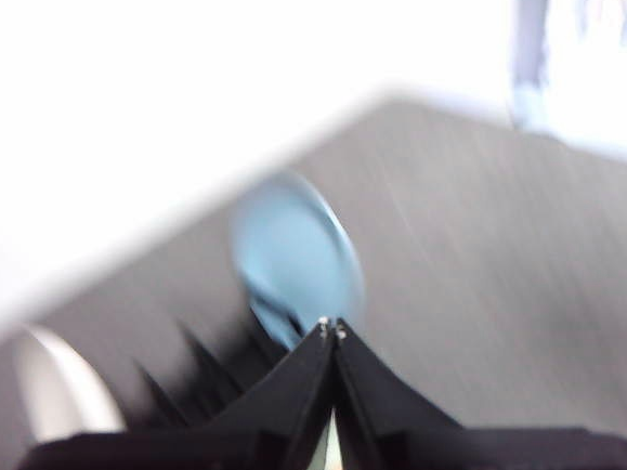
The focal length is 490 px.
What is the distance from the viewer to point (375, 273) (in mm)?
750

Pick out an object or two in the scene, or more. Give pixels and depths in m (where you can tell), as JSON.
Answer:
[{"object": "blue plate", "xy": [297, 255], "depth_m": 0.628}, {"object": "plate rack", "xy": [210, 369]}]

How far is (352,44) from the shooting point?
1022mm

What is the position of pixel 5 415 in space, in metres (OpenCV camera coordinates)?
(-0.396, 0.233, 0.650)

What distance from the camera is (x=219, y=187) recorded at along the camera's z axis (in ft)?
3.068

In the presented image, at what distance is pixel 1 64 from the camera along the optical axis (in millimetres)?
631

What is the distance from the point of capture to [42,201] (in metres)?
0.724

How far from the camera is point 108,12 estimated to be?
694mm

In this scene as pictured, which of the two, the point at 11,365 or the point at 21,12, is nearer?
the point at 21,12

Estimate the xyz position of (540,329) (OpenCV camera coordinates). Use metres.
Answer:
(0.291, 0.122, 0.623)

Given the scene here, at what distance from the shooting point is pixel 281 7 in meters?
0.874

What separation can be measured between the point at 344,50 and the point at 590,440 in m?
1.043

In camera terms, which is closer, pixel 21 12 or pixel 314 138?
pixel 21 12

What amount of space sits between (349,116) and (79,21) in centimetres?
58.3

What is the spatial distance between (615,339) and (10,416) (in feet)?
2.527

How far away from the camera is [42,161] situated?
70.4cm

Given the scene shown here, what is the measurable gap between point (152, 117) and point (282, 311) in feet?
1.265

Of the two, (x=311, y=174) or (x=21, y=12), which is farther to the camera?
(x=311, y=174)
